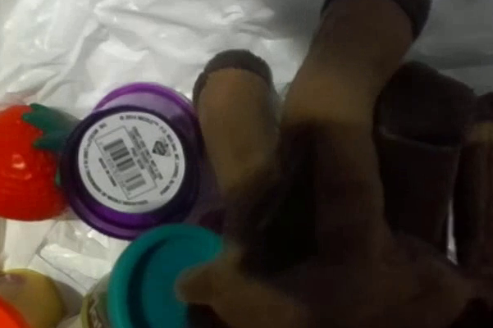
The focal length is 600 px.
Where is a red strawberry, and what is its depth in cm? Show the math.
Position in the image: (16, 144)
Opposite edges: (11, 218), (23, 105)
Size in pixels = √((23 − 11)² + (218 − 105)²) = 114 px
Real size ≈ 4.2 cm
Depth = focal length × real size / size in pixels = 600 × 4.2 / 114 = 22.1 cm
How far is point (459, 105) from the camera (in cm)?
15.2
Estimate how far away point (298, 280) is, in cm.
14.4
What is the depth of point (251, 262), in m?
0.149
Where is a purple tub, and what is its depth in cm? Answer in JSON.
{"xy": [130, 165], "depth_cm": 20.4}
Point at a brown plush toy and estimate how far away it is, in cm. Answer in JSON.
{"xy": [344, 304], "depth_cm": 14.0}
